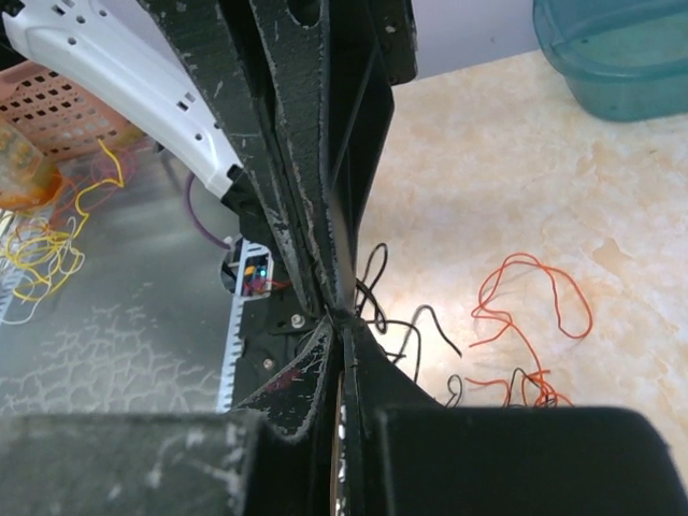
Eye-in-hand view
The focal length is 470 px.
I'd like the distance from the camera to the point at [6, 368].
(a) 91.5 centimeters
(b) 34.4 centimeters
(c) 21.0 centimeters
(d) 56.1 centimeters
(d)

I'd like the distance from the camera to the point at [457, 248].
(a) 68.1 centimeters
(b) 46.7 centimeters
(b)

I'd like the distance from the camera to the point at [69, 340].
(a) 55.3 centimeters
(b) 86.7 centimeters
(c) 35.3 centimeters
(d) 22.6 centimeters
(a)

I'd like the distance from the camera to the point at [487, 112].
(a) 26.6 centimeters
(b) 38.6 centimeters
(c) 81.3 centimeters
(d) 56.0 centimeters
(d)

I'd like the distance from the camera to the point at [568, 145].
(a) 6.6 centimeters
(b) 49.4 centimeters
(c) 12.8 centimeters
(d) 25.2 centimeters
(b)

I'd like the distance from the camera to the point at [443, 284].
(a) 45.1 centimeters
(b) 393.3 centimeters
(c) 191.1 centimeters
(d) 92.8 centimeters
(a)

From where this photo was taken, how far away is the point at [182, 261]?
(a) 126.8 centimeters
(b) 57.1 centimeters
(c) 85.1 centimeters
(b)

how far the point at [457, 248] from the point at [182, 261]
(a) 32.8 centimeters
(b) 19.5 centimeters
(a)

